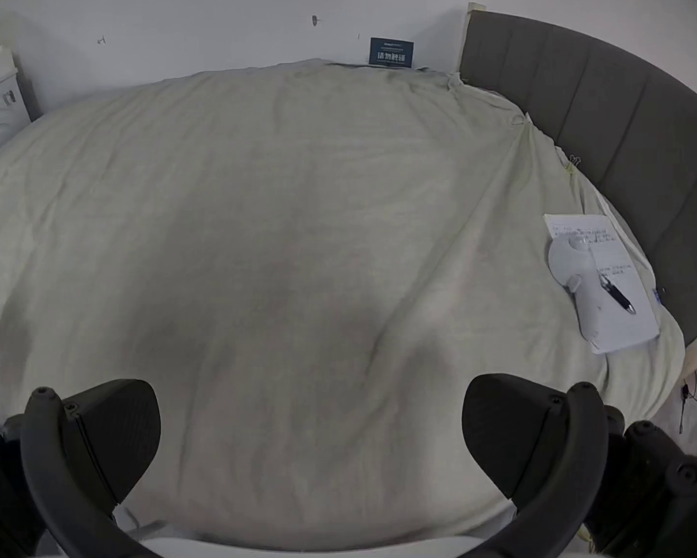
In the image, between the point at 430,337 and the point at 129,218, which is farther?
the point at 129,218

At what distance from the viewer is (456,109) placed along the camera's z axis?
1.760 feet

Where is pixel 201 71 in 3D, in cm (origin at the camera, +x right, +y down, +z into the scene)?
(-59.1, -84.7, 80.6)

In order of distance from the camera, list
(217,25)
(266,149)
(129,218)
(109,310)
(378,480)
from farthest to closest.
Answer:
(217,25)
(266,149)
(129,218)
(109,310)
(378,480)

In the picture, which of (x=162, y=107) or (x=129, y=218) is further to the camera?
(x=162, y=107)

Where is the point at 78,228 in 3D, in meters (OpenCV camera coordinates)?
(-0.368, -0.056, 0.252)

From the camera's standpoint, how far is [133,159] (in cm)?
34.8

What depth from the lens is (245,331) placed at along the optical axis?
0.222 metres

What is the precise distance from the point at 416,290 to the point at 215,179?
11.59 inches

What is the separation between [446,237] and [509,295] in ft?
0.313

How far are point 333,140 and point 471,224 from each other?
0.248 metres

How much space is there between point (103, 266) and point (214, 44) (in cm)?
106.0

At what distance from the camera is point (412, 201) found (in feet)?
1.090

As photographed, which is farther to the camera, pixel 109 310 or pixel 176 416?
pixel 109 310

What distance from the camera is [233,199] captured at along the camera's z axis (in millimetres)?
310

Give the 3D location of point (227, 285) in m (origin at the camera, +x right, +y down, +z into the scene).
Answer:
(-0.114, 0.008, 0.245)

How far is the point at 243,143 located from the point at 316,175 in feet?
0.502

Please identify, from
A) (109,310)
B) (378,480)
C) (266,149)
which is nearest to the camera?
(378,480)

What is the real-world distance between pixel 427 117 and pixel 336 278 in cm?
43.5

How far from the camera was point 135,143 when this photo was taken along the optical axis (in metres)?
0.380

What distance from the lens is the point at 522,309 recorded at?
0.257m

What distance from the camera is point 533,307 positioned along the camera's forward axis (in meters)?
0.259

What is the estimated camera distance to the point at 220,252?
0.872 feet
